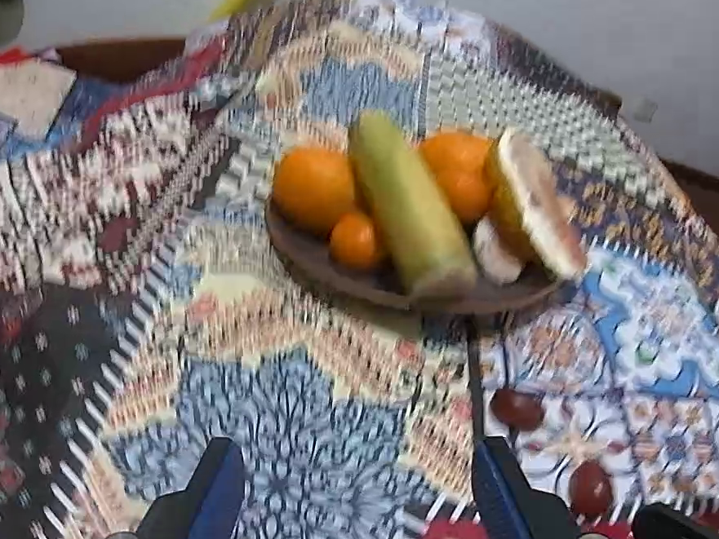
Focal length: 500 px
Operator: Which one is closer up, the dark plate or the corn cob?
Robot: corn cob
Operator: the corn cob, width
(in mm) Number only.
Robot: 37
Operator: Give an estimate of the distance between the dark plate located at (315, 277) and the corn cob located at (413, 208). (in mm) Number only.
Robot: 69
